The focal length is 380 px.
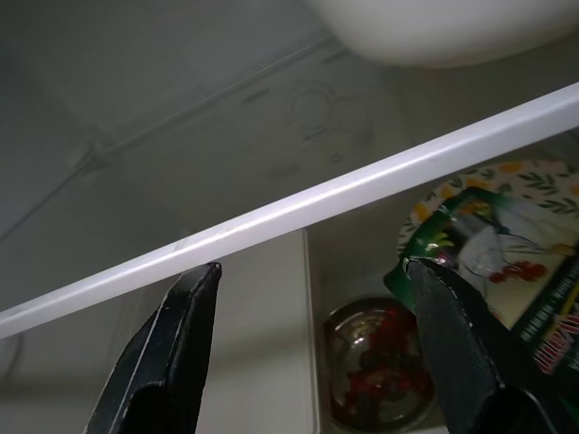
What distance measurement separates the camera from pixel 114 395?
0.216ft

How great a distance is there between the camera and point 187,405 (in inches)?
2.96

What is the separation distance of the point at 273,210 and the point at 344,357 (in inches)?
15.55

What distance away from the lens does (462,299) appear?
8.4 centimetres

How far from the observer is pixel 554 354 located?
226mm

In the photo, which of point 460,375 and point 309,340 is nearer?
point 460,375

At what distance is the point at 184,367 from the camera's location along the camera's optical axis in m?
0.076

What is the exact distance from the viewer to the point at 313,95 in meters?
0.369

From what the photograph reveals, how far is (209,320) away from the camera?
94 millimetres

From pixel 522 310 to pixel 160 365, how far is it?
0.248 metres

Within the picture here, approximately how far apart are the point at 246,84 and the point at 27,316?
280mm

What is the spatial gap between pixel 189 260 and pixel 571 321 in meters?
0.231

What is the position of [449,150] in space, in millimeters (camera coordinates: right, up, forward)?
(47, 20, 113)

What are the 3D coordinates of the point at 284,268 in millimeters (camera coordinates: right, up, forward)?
(-5, -45, 340)

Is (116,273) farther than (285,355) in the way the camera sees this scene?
No

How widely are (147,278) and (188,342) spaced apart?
0.265 feet

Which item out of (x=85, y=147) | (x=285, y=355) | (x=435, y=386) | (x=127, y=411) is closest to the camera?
(x=127, y=411)

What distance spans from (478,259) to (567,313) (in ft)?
0.192

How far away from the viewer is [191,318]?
0.271ft

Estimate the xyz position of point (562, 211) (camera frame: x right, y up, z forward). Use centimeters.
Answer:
(20.8, 0.4, 29.3)

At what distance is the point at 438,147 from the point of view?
11.5cm

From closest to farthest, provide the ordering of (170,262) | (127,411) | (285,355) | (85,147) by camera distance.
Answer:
(127,411) < (170,262) < (285,355) < (85,147)
